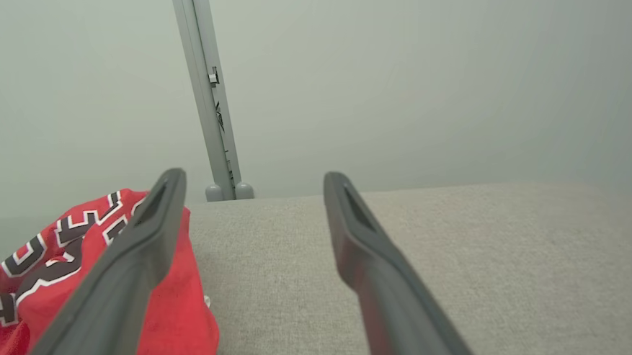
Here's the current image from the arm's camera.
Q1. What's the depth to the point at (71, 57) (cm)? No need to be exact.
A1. Approximately 65 cm

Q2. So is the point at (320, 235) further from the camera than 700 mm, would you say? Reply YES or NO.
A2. NO

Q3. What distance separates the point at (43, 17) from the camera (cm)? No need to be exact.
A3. Approximately 62 cm

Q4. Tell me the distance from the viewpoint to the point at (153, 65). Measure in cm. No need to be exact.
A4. Approximately 66 cm

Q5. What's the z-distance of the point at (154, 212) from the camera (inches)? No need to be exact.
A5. Approximately 3 in

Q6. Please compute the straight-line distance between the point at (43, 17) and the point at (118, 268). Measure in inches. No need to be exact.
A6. Approximately 32 in

